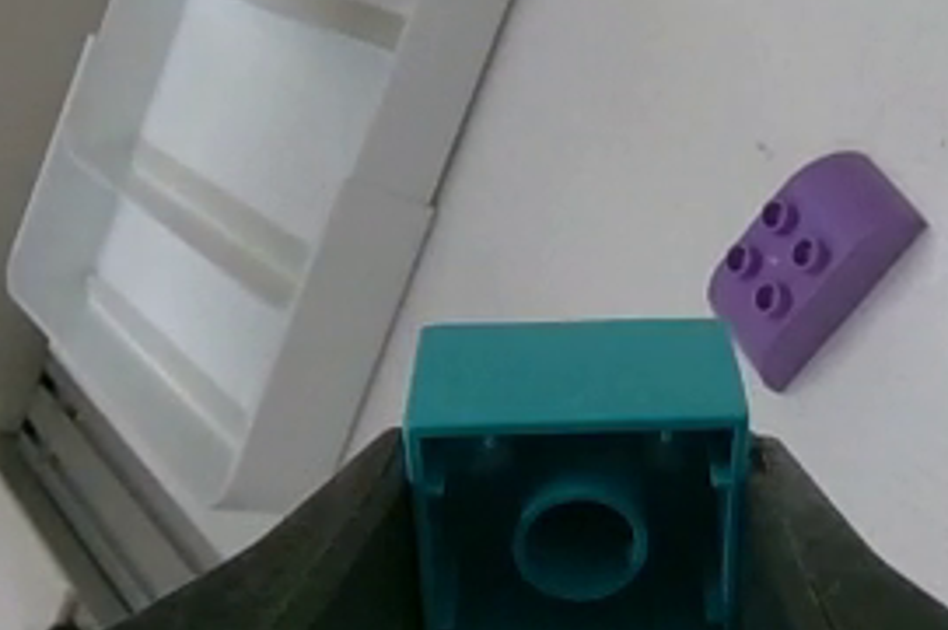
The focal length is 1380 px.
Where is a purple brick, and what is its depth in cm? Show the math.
Pixel: (834, 229)
Edge pixels: (755, 217), (855, 305)
Apparent span = √((855 − 755)² + (305 − 217)²) = 133 px
Actual span ≈ 3.5 cm
Depth = focal length × actual span ÷ apparent span = 1380 × 3.5 ÷ 133 = 36.3 cm
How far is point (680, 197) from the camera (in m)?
0.426
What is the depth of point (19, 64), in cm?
73.1
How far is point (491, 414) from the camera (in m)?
0.129
